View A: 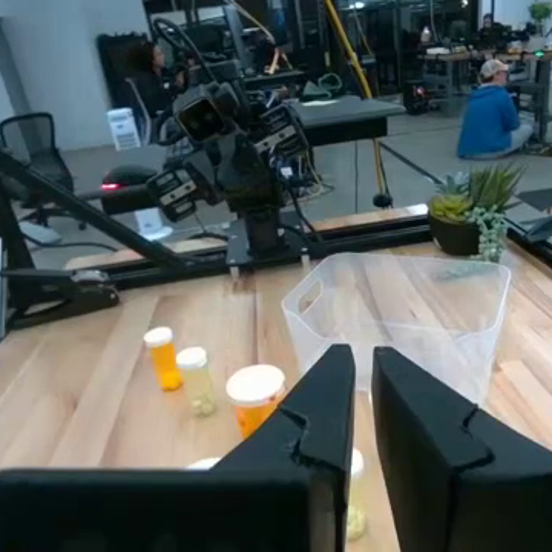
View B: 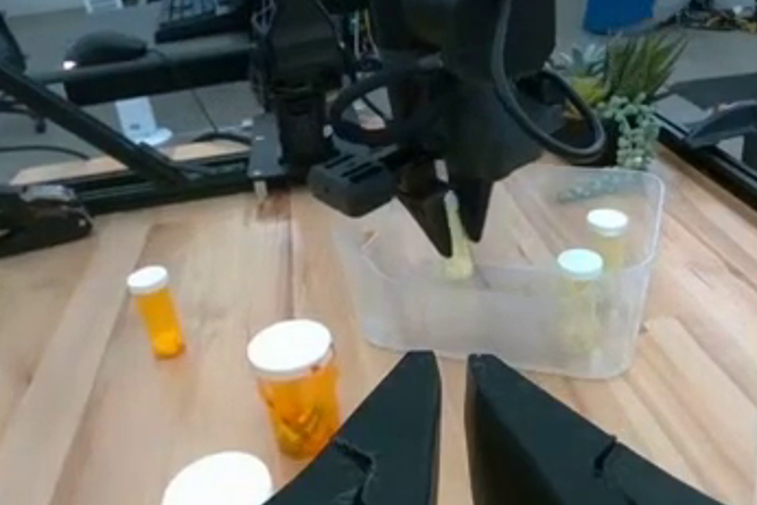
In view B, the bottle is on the left.
